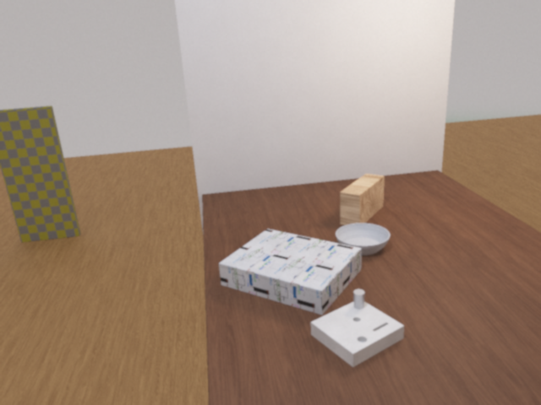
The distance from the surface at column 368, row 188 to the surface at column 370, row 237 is 12 cm.
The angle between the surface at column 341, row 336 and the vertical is 90°.
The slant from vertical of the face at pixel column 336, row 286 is 0°.
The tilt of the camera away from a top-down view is 69°.
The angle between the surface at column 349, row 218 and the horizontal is 90°.
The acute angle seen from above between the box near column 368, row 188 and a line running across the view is 56°.
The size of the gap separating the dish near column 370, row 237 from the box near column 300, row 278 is 3 cm.
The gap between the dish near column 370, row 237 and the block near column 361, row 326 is 17 cm.
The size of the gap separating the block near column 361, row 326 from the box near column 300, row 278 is 3 cm.
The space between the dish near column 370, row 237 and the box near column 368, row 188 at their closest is 4 cm.
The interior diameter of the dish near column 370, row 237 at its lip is 10 cm.
